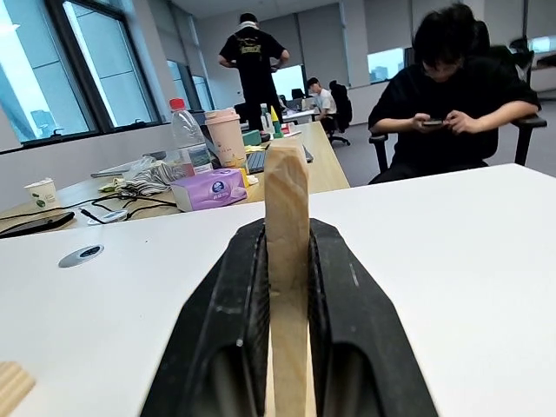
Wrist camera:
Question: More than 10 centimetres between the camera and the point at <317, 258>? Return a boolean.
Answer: false

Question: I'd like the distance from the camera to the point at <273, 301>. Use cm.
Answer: 8.4 centimetres

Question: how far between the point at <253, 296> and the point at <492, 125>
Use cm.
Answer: 126.2 centimetres

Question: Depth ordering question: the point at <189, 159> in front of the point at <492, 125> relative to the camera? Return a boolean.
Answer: true

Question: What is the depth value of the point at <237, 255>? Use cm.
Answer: 7.3 centimetres

